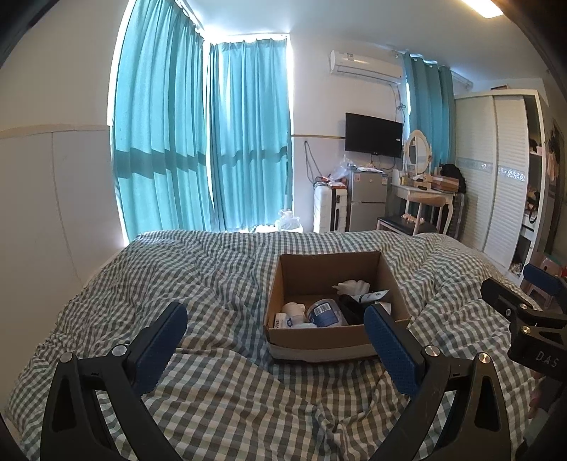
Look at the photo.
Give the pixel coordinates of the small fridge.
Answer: x=367, y=200
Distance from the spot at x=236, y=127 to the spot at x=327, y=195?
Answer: 4.1 feet
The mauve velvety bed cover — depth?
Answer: not in this picture
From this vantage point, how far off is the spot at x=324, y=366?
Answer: 1.0 feet
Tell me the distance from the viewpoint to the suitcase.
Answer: 6.6 feet
